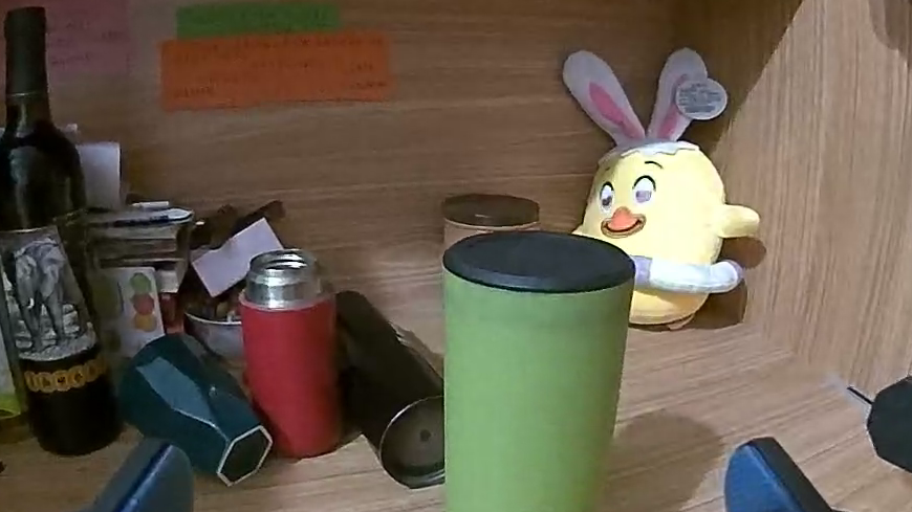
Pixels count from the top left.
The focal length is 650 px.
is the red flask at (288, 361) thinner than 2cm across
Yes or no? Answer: no
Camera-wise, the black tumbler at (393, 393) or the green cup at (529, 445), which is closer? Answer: the green cup
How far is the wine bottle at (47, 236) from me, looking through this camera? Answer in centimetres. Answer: It's roughly 33.3cm from the lens.
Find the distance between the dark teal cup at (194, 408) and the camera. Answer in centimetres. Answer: Somewhere near 35.5cm.
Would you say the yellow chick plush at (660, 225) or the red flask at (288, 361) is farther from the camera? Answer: My answer is the yellow chick plush.
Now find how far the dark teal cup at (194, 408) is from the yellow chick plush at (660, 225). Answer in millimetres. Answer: Roughly 412mm.
